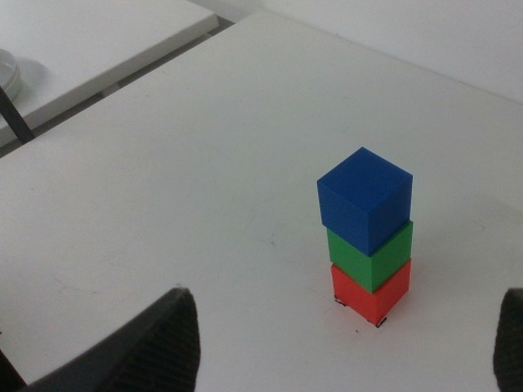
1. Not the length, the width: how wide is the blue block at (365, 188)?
7.0 centimetres
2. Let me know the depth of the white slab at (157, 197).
57.2 centimetres
